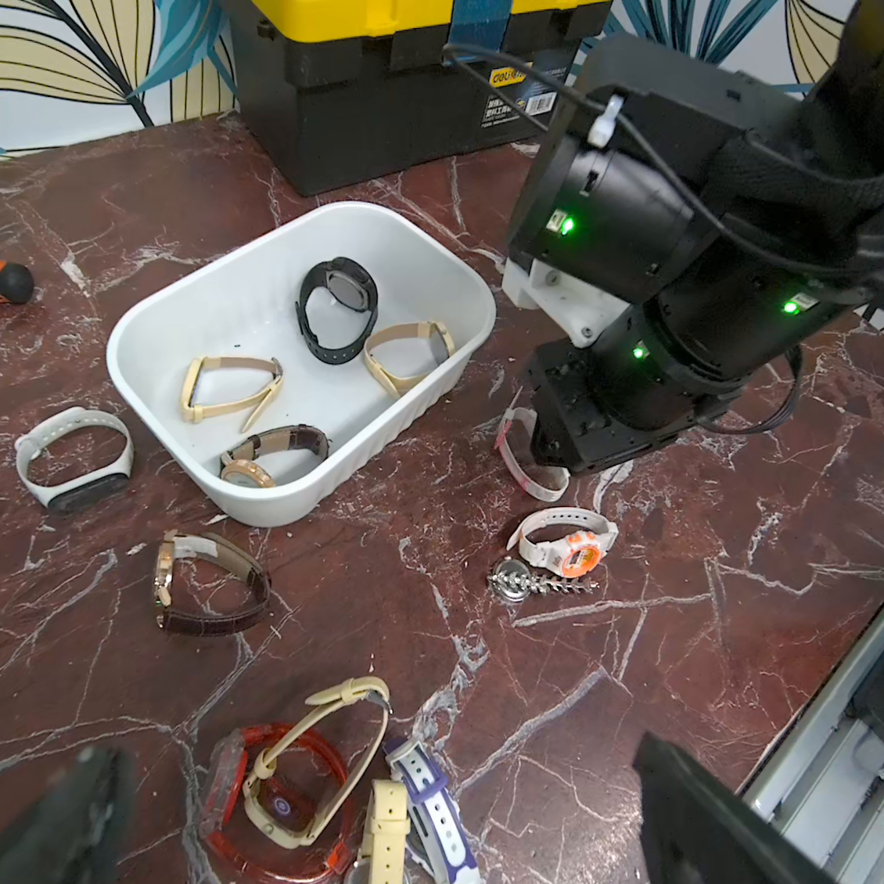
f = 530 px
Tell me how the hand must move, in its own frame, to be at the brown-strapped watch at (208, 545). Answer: left by 10.3 cm / down by 9.2 cm / forward by 19.6 cm
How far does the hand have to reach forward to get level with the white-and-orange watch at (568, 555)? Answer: approx. 21.1 cm
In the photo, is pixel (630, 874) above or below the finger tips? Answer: below
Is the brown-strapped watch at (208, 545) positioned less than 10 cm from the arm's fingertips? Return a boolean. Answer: false
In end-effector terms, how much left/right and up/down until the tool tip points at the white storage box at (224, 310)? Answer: left by 11.6 cm / up by 0.9 cm
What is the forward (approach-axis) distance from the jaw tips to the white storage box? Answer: approx. 33.2 cm
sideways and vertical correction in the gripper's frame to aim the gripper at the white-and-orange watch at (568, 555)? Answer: right by 11.8 cm / down by 10.9 cm
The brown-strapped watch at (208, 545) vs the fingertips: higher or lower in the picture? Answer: higher
